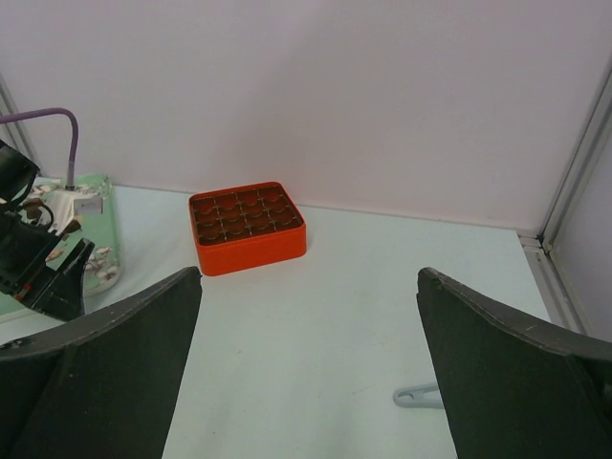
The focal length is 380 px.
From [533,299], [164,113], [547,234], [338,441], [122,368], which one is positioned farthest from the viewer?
[164,113]

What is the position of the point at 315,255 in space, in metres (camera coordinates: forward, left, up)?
(0.643, -0.008, -0.041)

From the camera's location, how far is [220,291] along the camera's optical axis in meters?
0.57

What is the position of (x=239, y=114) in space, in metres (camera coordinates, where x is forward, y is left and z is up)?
(0.726, 0.137, 0.228)

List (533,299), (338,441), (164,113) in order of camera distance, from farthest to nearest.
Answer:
(164,113) > (533,299) > (338,441)

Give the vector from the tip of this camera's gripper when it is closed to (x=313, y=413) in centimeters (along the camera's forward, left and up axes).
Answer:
(26.4, -0.5, -18.5)

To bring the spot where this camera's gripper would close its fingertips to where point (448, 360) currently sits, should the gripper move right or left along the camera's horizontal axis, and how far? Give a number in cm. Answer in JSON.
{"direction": "right", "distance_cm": 4.4}

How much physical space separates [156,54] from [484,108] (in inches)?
23.57

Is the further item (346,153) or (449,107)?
(346,153)

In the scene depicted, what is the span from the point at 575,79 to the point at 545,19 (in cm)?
10.3

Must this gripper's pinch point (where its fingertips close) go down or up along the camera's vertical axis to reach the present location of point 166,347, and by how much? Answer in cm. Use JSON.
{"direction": "down", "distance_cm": 1.9}

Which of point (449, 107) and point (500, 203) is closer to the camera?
point (449, 107)

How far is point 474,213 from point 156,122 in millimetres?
674

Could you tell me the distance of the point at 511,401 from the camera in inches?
3.13

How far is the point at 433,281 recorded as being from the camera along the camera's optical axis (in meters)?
0.13

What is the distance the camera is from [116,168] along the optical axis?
87.9 cm

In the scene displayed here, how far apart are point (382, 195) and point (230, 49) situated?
0.39 metres

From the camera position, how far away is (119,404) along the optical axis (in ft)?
0.29

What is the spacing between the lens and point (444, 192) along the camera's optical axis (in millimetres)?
715

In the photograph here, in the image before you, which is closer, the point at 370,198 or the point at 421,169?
the point at 421,169

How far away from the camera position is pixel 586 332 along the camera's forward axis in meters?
0.52

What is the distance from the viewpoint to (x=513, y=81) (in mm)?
583

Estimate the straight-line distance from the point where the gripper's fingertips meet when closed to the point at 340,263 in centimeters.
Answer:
48.0

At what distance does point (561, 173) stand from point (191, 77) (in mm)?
692

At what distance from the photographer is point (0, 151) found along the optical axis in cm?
40.7

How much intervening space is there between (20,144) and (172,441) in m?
0.86

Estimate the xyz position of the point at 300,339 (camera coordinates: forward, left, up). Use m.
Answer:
(0.498, 0.013, -0.144)
